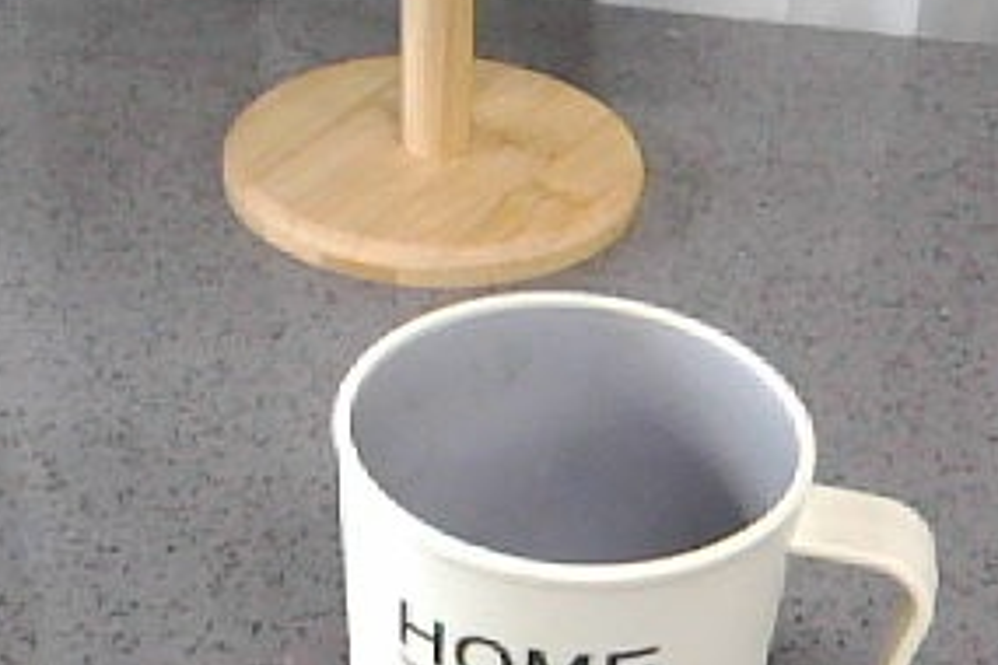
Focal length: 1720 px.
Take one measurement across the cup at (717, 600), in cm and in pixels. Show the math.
True size ≈ 10.2 cm
Opposite edges: (347, 626), (934, 586)
Size in the image = √((934 - 347)² + (626 - 586)²) = 588 px
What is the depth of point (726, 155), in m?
0.58
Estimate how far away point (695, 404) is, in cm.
33.0
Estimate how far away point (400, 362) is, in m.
0.31
